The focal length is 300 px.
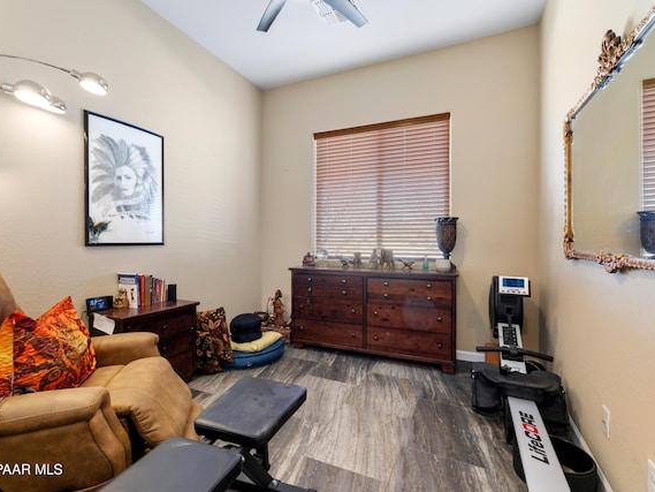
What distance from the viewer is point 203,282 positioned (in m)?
3.19

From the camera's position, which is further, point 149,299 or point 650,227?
point 149,299

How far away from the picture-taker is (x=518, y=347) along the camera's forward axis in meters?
2.27

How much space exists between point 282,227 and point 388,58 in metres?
2.37

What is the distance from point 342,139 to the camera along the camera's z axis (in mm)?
3765

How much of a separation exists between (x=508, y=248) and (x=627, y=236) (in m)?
1.86

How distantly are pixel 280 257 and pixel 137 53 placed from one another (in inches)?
102

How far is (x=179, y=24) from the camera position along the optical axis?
9.22ft

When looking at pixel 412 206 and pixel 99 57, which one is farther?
pixel 412 206

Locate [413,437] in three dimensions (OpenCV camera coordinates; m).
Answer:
(0.53, 1.19, 1.88)

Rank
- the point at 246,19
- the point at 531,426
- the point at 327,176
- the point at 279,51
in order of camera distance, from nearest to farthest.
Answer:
the point at 531,426 < the point at 246,19 < the point at 279,51 < the point at 327,176

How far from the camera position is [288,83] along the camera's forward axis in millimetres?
3952

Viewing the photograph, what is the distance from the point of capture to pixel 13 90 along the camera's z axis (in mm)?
1560

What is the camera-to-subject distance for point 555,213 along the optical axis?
2.36m

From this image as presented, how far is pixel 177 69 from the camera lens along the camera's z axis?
9.42 feet

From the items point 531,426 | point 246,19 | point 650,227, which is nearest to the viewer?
point 650,227

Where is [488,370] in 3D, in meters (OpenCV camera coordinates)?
(1.07, 0.83, 2.03)

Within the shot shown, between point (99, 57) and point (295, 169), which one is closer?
point (99, 57)

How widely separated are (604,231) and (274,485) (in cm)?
196

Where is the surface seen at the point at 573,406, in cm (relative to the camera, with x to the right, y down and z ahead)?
(152, 99, 191)

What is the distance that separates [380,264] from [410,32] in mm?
2356

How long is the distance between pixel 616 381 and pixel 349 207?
109 inches

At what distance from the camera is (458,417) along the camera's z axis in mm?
2098
